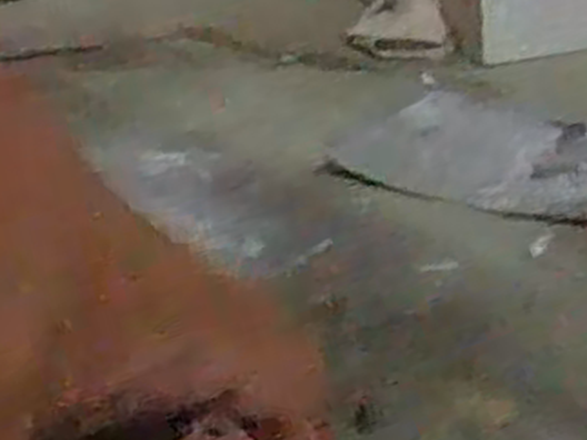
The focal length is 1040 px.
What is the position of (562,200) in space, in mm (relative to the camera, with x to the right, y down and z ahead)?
(97, -7, 368)

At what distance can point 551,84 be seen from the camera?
1.713 ft

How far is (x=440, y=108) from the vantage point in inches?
17.69

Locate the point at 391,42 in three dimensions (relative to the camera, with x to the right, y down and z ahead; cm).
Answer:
(5.4, -9.7, 56.4)

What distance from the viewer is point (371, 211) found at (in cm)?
38.6

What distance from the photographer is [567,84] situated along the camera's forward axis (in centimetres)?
51.0

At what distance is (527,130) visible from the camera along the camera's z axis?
43.5 cm

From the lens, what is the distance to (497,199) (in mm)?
378

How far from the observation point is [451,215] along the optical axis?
36.8 centimetres

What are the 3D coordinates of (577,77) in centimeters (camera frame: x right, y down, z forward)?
(14.1, -7.1, 50.5)

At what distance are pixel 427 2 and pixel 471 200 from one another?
0.717ft

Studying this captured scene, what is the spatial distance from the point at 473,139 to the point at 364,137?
4.5cm

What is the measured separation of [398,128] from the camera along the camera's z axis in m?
0.426

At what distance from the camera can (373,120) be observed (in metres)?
0.435
